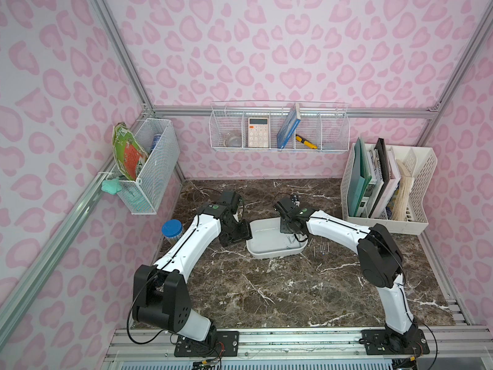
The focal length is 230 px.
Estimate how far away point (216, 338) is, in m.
0.698
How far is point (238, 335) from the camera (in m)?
0.762
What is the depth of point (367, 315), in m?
0.806
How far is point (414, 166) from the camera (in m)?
0.939
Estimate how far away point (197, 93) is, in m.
0.930
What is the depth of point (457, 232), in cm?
91.1
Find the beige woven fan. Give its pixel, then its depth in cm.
(403, 198), 92.7 cm
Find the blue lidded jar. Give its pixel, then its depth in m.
(169, 227), 0.807 m
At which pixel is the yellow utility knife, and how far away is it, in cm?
(300, 138), 100.1 cm
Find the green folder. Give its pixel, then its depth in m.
(359, 181), 0.816 m
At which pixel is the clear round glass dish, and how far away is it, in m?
(231, 141), 0.955 m
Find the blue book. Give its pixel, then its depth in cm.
(287, 132), 91.2 cm
